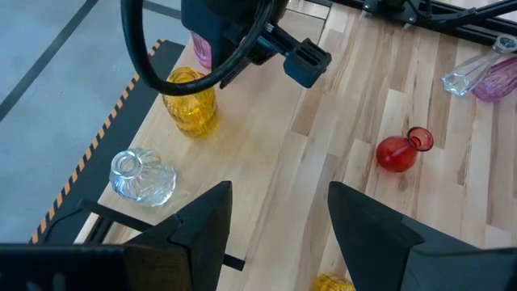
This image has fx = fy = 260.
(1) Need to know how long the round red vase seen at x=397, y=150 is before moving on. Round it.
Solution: 4 inches
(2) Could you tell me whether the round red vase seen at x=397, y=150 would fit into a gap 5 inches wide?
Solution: yes
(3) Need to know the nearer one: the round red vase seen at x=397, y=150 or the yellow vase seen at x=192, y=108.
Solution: the yellow vase
